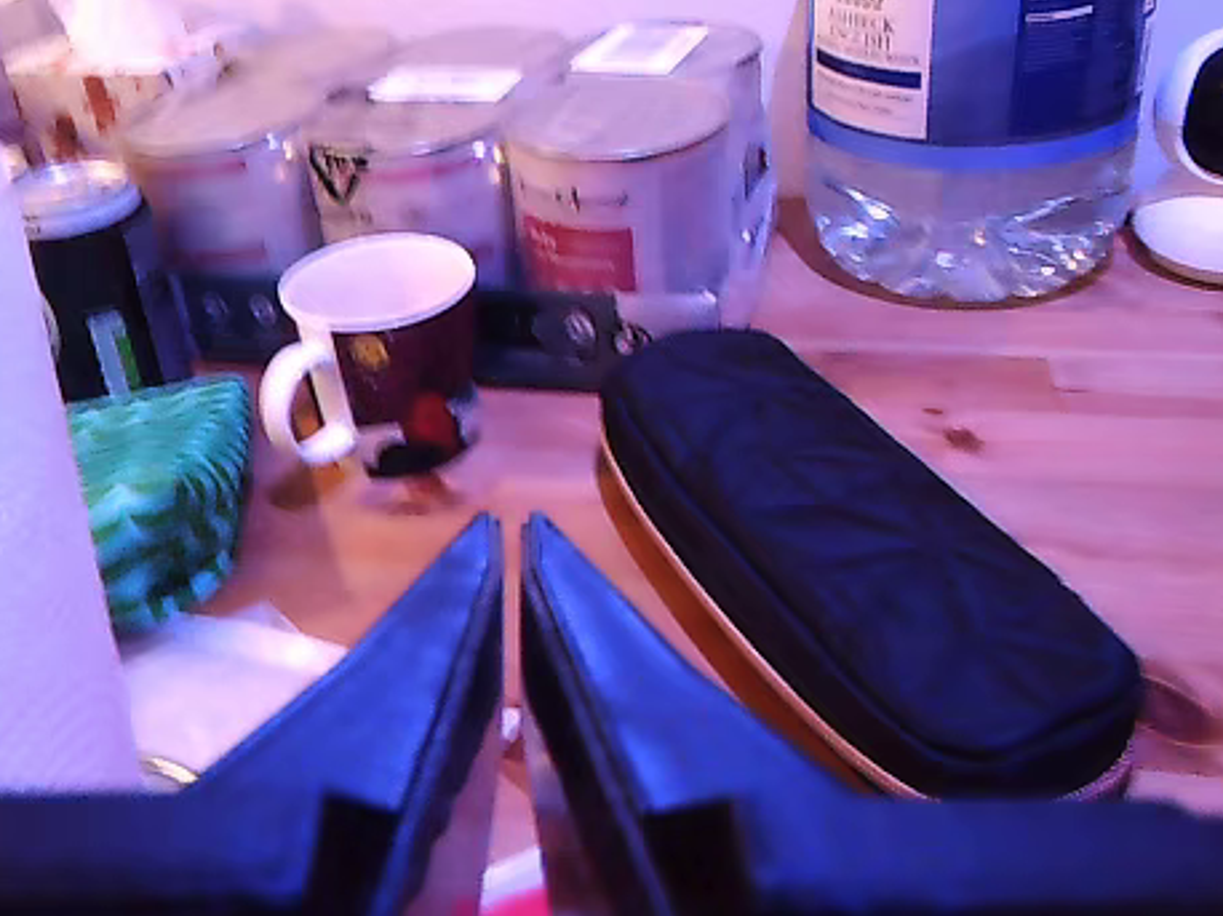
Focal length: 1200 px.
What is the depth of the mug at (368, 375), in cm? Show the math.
Real span ~ 10.2 cm
Opposite edges: (368, 236), (368, 468)
Apparent span = 468 - 236 = 232 px
Depth = focal length * real span / apparent span = 1200 * 10.2 / 232 = 52.8 cm
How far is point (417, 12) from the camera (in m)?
0.72
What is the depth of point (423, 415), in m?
0.49
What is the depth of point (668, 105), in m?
0.54
